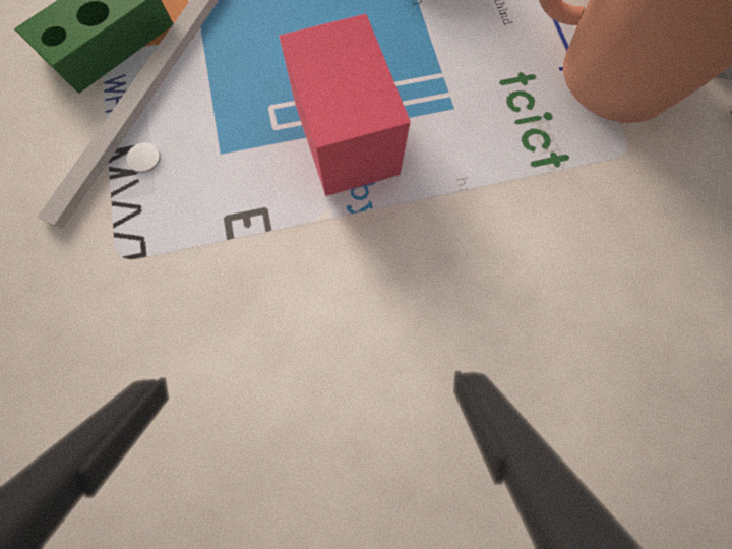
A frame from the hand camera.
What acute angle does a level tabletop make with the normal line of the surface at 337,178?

0°

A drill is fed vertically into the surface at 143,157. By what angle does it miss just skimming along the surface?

90°

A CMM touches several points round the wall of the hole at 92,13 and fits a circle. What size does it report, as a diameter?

20 mm

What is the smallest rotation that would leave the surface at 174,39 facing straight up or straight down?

1°

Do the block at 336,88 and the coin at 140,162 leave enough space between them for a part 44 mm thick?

Yes

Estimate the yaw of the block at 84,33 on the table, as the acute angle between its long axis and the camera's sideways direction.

47°

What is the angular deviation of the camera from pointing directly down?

15°

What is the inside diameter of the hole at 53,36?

15 mm

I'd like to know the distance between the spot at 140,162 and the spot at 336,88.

132 mm

